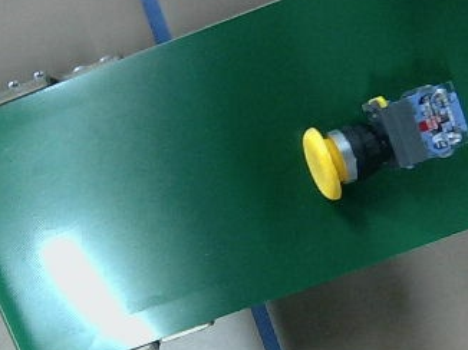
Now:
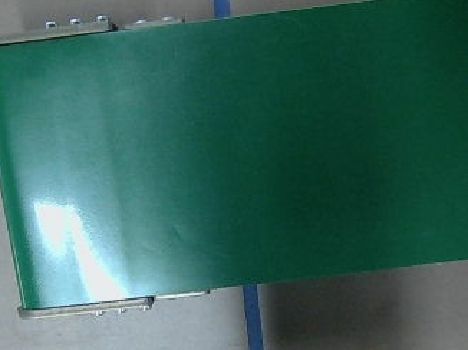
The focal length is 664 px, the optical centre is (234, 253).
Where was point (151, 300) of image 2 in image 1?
[157, 344]
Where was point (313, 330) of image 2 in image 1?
[331, 332]
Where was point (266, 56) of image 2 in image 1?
[212, 73]
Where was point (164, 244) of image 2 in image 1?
[155, 286]
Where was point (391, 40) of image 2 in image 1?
[336, 26]
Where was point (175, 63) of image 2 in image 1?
[122, 102]
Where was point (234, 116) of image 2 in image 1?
[195, 141]
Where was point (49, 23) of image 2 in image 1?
out of view
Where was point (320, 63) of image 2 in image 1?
[269, 67]
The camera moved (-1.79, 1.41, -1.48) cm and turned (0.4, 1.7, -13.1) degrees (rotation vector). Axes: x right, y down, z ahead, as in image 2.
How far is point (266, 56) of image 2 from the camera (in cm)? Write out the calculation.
Same point in image 1: (212, 73)
Lens distortion: small
Without the rotation = (212, 73) rotated by (-0.4, -1.7, 13.1) degrees = (233, 75)
Shift in x = 233 - 266 = -33 px
Pixels from centre = 233 - 234 = -1 px
Depth = (focal length * move right - pixels from centre * move ahead) / shift = (664 * (-1.79) - (-1) * (-1.48)) / (-33) = (-1188.56 - 1.48) / (-33) = -1190.04 / (-33) = 36.1 cm
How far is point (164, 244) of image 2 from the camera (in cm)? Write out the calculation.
Same point in image 1: (155, 286)
Lens distortion: small
Without the rotation = (155, 286) rotated by (-0.4, -1.7, 13.1) degrees = (129, 270)
Shift in x = 129 - 164 = -35 px
Pixels from centre = 129 - 234 = -105 px
Depth = (focal length * move right - pixels from centre * move ahead) / shift = (664 * (-1.79) - (-105) * (-1.48)) / (-35) = (-1188.56 - 155.4) / (-35) = -1343.96 / (-35) = 38.4 cm
